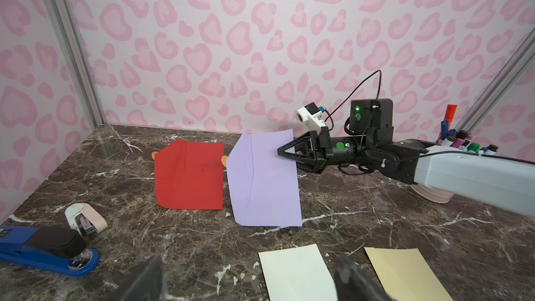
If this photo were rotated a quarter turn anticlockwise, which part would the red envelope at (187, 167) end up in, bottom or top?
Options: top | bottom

bottom

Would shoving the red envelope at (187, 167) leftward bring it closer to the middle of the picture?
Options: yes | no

no

